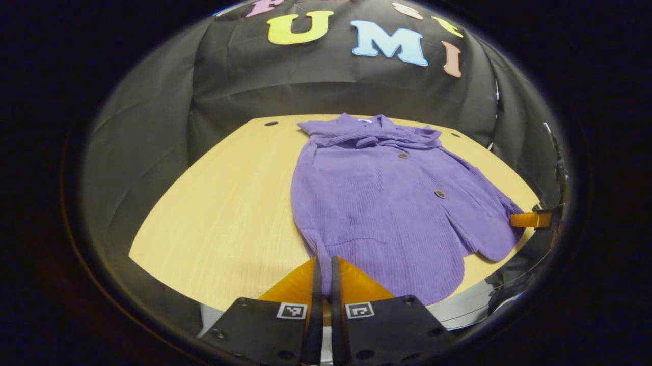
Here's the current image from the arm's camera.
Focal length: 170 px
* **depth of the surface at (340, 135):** 39.2 cm.
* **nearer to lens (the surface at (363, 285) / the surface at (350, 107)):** The surface at (363, 285).
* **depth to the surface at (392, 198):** 24.4 cm.
